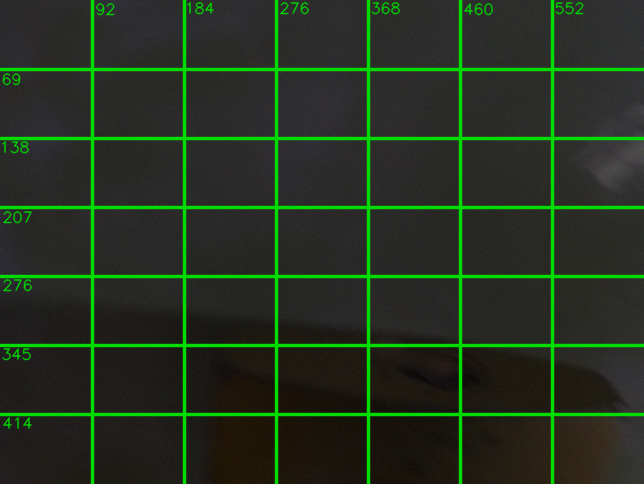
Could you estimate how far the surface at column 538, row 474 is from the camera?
78 mm
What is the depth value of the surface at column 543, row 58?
79 mm
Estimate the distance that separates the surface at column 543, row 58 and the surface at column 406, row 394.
41 mm
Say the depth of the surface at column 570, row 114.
81 mm
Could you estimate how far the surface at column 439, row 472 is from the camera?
77 mm
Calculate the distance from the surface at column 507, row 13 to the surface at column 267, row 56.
26 mm
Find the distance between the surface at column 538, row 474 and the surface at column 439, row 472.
12 mm
